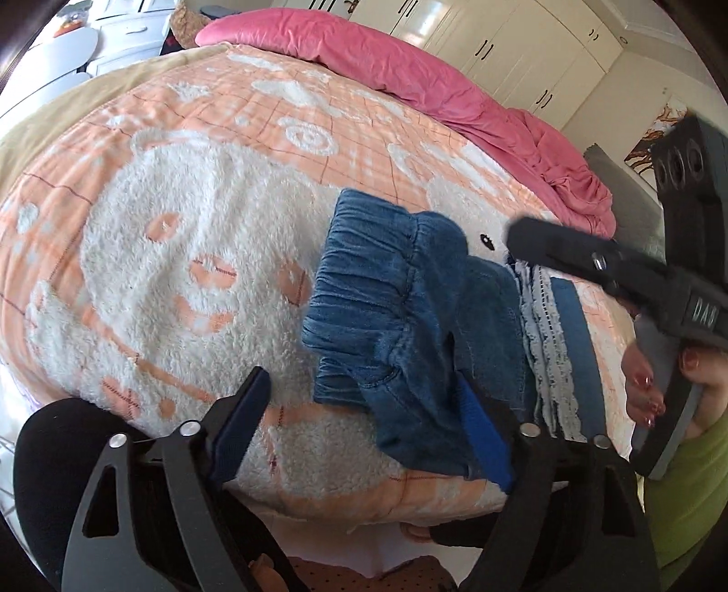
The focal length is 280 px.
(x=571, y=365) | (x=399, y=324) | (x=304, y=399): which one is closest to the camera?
(x=399, y=324)

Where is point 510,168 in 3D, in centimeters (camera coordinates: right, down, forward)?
(48.5, -42.8, 74.3)

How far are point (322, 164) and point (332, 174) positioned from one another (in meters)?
0.015

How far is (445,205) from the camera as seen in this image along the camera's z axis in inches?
12.23

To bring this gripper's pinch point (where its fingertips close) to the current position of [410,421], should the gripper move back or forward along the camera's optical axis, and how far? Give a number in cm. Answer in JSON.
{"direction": "back", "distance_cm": 2.0}

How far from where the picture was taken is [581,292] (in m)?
0.443

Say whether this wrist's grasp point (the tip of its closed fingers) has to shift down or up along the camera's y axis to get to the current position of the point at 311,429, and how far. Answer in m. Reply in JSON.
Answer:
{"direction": "down", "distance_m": 0.025}

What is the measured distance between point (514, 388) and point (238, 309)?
0.186 meters

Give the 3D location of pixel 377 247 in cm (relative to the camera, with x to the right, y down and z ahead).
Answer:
(0.7, -2.2, 11.4)

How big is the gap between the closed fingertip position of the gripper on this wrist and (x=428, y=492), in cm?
9.0

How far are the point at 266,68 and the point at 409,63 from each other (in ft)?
1.568

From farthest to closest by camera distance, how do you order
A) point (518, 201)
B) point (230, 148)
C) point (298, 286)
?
point (518, 201)
point (230, 148)
point (298, 286)

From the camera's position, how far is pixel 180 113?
0.192 metres

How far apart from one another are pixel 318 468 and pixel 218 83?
17.12 inches

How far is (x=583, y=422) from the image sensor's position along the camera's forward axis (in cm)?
19.7

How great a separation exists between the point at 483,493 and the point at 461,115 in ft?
3.044

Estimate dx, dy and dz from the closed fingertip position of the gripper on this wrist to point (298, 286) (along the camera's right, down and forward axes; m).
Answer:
(-0.034, -0.042, 0.018)

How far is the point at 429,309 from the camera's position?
4.35 inches

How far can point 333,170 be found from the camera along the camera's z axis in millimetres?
243

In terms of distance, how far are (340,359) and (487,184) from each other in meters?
0.516

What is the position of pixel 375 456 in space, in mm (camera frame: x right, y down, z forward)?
(7, 80, 128)

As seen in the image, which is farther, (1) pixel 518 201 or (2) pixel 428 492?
(1) pixel 518 201

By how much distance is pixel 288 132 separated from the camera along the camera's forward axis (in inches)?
9.80

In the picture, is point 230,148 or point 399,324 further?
point 230,148

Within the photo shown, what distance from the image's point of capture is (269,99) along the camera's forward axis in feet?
0.909

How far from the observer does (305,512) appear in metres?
0.109

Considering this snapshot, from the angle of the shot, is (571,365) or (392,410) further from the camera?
(571,365)
